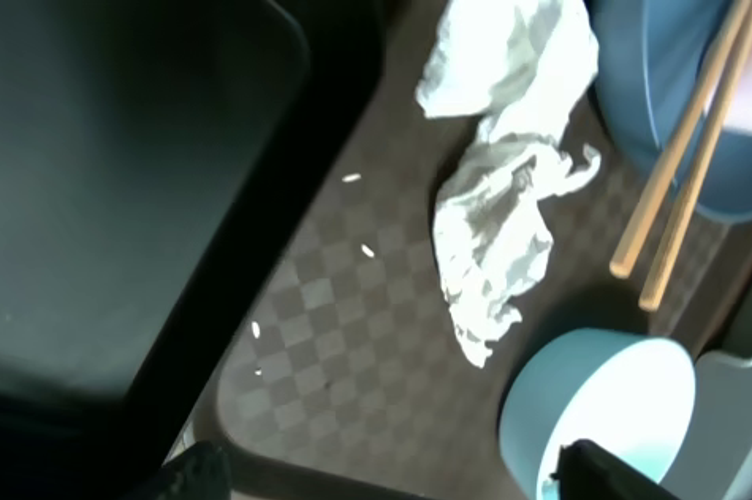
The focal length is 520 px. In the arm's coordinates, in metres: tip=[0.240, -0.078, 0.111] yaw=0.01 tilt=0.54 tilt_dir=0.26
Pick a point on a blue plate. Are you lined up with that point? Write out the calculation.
Blue plate: at (634, 29)
Where the gripper would land: (252, 314)
Error right in the image ≈ 0.154 m
Error up in the image ≈ 0.094 m
Image right, in the arm's axes = (cos(yaw), sin(yaw)) = (cos(0.01), sin(0.01)) = (1.000, 0.010)
Image up, in the arm's axes = (-sin(yaw), cos(yaw)) = (-0.010, 1.000)
Move = error right · image right + error up · image up = 0.154 · (1.000, 0.010) + 0.094 · (-0.010, 1.000) = (0.153, 0.096) m
New position = tip + move = (0.240, -0.078) + (0.153, 0.096) = (0.393, 0.018) m
Length of the move = √(0.153² + 0.096²) = 0.181 m
Lined up (within 0.02 m)? 0.181 ≥ 0.02, so no
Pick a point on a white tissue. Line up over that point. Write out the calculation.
White tissue: at (510, 68)
Where the gripper would land: (252, 314)
Error right in the image ≈ 0.110 m
Error up in the image ≈ 0.079 m
Image right, in the arm's axes = (cos(yaw), sin(yaw)) = (cos(0.01), sin(0.01)) = (1.000, 0.010)
Image up, in the arm's axes = (-sin(yaw), cos(yaw)) = (-0.010, 1.000)
Move = error right · image right + error up · image up = 0.110 · (1.000, 0.010) + 0.079 · (-0.010, 1.000) = (0.109, 0.080) m
New position = tip + move = (0.240, -0.078) + (0.109, 0.080) = (0.349, 0.002) m
Length of the move = √(0.109² + 0.080²) = 0.135 m
Lined up already (within 0.02 m)? 0.135 ≥ 0.02, so no
